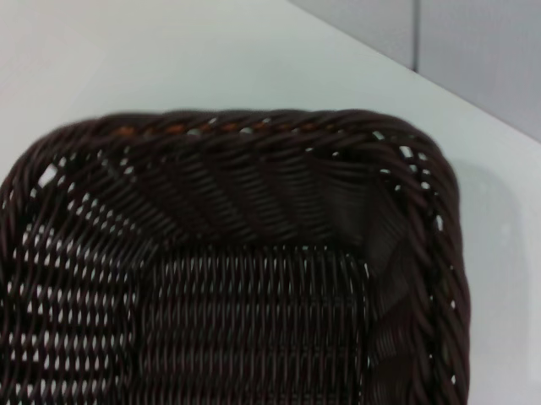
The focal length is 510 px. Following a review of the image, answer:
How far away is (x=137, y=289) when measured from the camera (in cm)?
32.3

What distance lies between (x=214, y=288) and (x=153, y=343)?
0.048 m

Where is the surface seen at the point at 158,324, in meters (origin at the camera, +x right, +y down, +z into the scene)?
(-0.072, 0.074, 0.315)

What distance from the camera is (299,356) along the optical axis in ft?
0.978

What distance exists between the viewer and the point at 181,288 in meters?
0.321

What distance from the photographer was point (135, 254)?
0.324m

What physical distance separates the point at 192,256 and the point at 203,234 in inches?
0.63

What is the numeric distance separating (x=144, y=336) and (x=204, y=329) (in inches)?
1.50

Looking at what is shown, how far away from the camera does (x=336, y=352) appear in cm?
29.7

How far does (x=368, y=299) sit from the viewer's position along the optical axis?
30.2 cm

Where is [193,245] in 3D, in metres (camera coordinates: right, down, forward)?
(-0.053, 0.027, 0.328)

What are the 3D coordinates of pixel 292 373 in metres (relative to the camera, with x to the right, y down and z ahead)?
(0.010, 0.098, 0.295)

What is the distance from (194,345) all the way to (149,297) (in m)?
0.043

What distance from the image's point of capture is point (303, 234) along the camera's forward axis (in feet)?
1.039

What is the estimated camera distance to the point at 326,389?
29.2cm

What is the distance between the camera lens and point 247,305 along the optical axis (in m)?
0.312

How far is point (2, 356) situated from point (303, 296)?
0.164m

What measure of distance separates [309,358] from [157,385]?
9.0 centimetres
